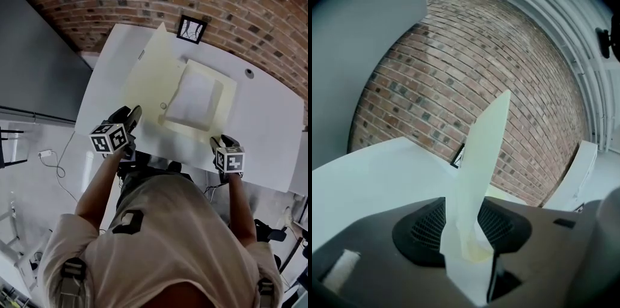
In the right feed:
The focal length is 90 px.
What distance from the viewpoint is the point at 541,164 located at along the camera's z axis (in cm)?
75.9

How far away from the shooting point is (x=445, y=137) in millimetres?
517

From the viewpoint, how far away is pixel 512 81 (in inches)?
18.72

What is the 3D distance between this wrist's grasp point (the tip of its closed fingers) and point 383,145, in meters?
0.374

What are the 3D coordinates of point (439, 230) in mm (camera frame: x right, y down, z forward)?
(-28, 85, 81)

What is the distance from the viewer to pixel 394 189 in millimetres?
183

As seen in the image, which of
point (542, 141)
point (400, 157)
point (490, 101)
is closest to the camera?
point (400, 157)

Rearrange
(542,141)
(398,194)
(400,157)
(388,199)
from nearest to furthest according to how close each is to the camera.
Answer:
(388,199)
(398,194)
(400,157)
(542,141)

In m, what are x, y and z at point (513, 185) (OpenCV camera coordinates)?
(0.436, 0.293, 0.759)

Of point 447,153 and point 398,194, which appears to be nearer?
point 398,194

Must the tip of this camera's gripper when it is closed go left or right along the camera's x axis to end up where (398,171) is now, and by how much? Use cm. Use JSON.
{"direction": "left", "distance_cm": 21.2}

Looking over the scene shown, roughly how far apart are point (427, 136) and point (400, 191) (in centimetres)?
36.5

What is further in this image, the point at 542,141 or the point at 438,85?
the point at 542,141

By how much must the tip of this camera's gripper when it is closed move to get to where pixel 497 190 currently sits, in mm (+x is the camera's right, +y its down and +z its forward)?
(245, 226, 542)

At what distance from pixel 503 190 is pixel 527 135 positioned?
1.632 feet

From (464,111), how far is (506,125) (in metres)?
0.294

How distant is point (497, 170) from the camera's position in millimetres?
662

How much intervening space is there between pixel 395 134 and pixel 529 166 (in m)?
1.054

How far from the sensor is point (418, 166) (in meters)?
0.334

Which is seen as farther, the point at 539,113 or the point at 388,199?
the point at 539,113

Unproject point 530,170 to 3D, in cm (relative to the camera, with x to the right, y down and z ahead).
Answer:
(59.8, 14.8, 74.5)

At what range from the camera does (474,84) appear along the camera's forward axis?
0.449m

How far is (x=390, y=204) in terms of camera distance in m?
0.144

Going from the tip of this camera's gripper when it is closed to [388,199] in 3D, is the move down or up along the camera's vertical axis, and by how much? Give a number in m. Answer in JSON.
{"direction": "down", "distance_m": 0.050}

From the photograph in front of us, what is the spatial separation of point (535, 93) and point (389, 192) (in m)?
0.983

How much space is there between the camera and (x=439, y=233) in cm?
8.0

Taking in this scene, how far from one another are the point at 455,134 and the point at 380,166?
400 mm
